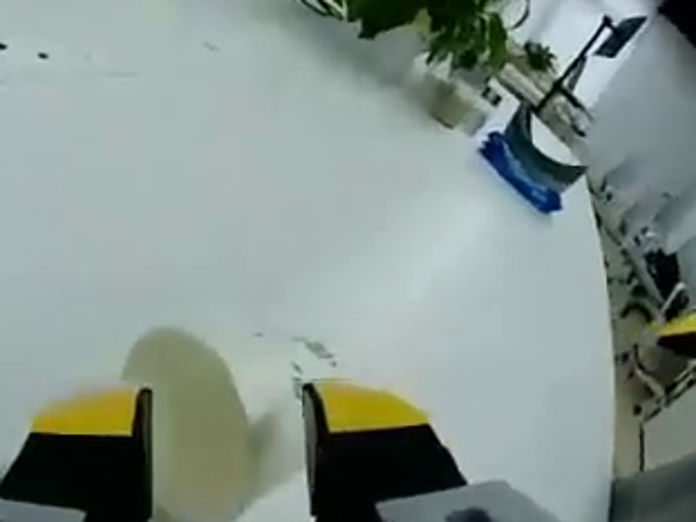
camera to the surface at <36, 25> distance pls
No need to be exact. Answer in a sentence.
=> The surface at <36, 25> is at a depth of 28 cm.
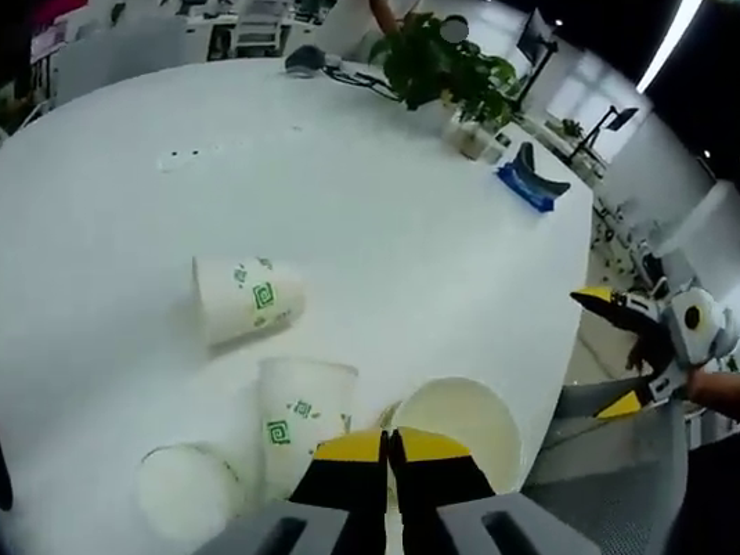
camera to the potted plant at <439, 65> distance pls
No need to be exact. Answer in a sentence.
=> The potted plant at <439, 65> is at a depth of 49 cm.
